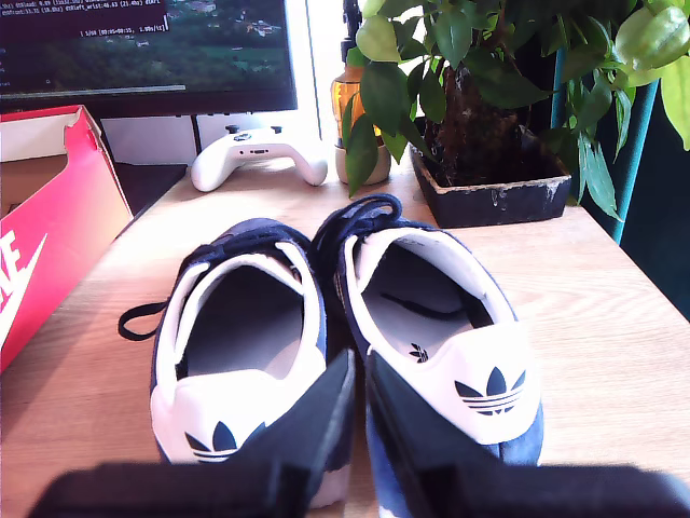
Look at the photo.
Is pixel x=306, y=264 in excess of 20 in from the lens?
no
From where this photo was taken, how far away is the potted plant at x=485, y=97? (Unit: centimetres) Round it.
It's 42 cm away.
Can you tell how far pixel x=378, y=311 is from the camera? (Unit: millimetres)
About 319 mm.
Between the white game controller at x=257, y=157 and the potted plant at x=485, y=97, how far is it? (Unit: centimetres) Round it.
About 28 cm.
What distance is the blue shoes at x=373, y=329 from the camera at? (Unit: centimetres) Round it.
It's 23 cm away.
